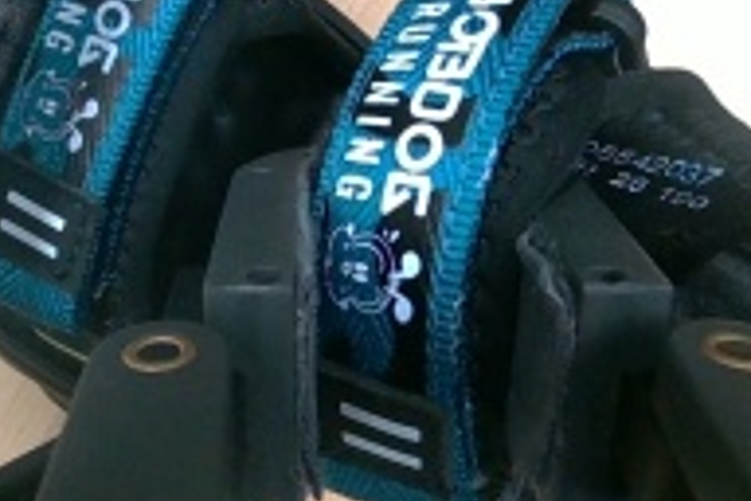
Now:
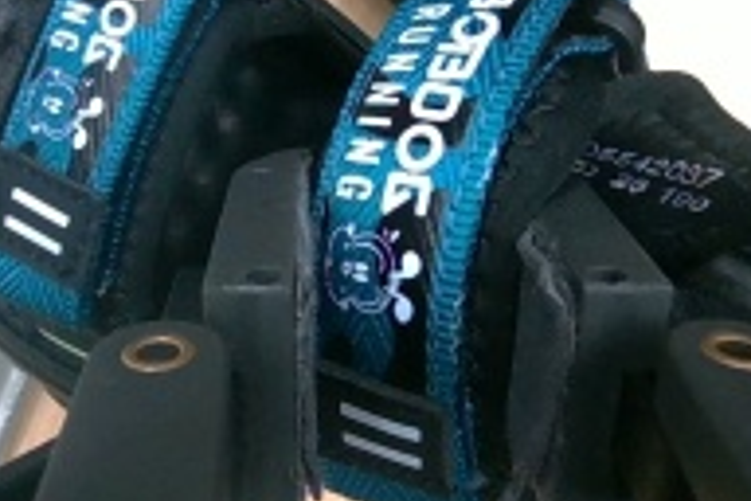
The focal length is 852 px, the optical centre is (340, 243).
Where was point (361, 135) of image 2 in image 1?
moved
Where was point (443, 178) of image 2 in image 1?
moved
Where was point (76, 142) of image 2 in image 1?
moved
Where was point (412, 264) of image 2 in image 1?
moved
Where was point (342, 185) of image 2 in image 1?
moved
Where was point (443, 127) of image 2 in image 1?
moved
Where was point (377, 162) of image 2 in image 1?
moved
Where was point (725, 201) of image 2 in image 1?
moved
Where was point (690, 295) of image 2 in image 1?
moved
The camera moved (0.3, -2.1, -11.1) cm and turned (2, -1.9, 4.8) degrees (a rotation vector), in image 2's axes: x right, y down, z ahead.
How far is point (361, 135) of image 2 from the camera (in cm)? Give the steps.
Match in image 1: it moved, so can't triangulate
Estimated depth ~ 9.5 cm
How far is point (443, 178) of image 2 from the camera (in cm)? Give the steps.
Match in image 1: it moved, so can't triangulate
Estimated depth ~ 9.0 cm
